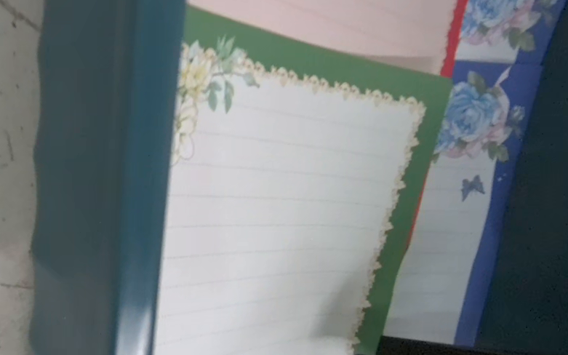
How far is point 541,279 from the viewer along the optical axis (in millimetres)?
266

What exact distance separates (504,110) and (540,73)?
21 millimetres

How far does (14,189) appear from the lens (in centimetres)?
11.6

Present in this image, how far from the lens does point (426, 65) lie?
0.738 ft

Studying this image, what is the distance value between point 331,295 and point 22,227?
132 millimetres

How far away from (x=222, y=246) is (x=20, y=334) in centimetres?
6.9

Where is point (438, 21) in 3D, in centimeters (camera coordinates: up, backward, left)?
(5.4, -22.4, -5.2)

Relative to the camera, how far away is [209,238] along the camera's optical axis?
0.512 ft

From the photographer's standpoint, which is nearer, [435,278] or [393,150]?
[393,150]

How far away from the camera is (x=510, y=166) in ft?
0.886

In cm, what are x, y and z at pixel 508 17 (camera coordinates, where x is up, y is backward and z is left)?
(5.8, -24.8, -8.2)

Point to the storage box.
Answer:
(126,116)

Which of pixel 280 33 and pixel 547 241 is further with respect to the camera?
pixel 547 241

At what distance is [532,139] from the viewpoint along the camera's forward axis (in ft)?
0.880

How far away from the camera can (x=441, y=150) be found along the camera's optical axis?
0.798 feet

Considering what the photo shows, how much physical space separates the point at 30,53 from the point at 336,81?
0.344ft

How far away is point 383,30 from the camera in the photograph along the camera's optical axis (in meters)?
0.200
